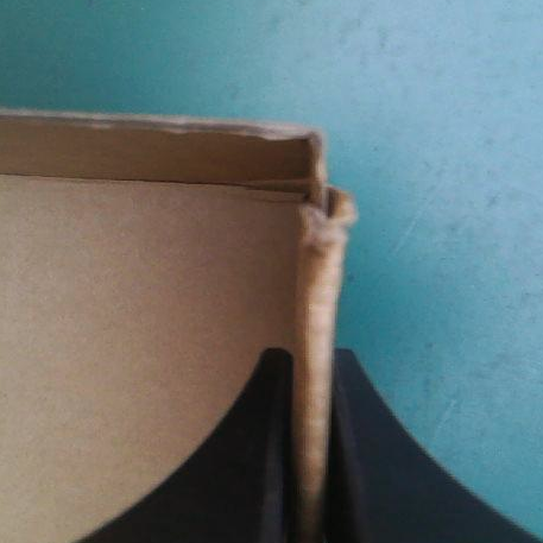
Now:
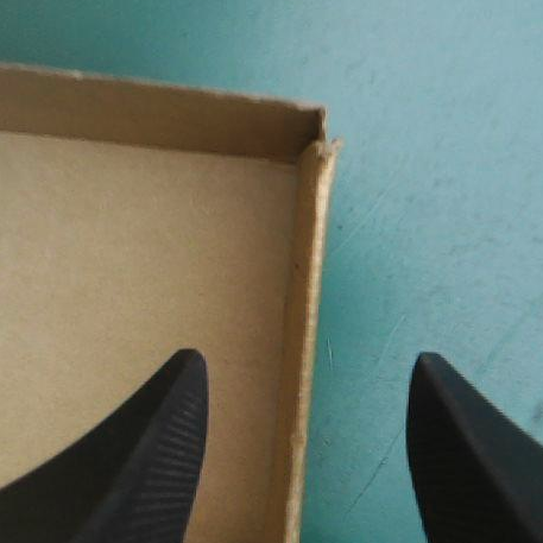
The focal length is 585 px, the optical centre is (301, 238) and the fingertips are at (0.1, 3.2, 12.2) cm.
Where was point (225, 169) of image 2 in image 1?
[182, 204]
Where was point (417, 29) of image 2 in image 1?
out of view
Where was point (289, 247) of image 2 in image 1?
[282, 314]
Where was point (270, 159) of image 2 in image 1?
[246, 187]
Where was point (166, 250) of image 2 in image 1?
[109, 325]
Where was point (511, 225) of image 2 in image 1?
out of view
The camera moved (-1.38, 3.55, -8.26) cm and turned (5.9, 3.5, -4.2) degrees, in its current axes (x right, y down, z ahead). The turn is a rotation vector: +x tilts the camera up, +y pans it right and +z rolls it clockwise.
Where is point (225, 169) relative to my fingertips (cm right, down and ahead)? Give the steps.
In image 1: (182, 204)
Lens distortion: small
Without the rotation = (182, 204) rotated by (-5.9, -3.5, 4.2) degrees = (145, 254)
Shift in y = 254 - 169 = 85 px
Pixels from centre = 254 - 238 = 16 px
Depth = (focal length * move down - pixels from centre * move ahead) / shift = (585 * 3.55 - 16 * (-8.26)) / 85 = (2076.75 - (-132.16)) / 85 = 2208.91 / 85 = 26.0 cm
Right of the camera = (x - centre x) * depth / focal length = (225 - 301) * 26.0 / 585 = -3.4 cm
Down from the camera = (y - centre y) * depth / focal length = (169 - 238) * 26.0 / 585 = -3.1 cm
From the fingertips = (right, down, depth) - fingertips = (-3.4, -3.1, 26.0) - (0.1, 3.2, 12.2) = (-3.5, -6.3, 13.8) cm
Would the fingertips close on that exact spot? no
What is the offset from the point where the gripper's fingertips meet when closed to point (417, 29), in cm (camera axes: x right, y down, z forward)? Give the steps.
In image 1: out of view, so can't triangulate
Depth ~ 26.1 cm
Right of the camera = (x - centre x) * depth / focal length = (417 - 301) * 26.1 / 585 = 5.2 cm
Down from the camera = (y - centre y) * depth / focal length = (29 - 238) * 26.1 / 585 = -9.3 cm
From the fingertips = (right, down, depth) - fingertips = (5.2, -9.3, 26.1) - (0.1, 3.2, 12.2) = (5.1, -12.5, 13.9) cm
Would the fingertips close on that exact spot? no
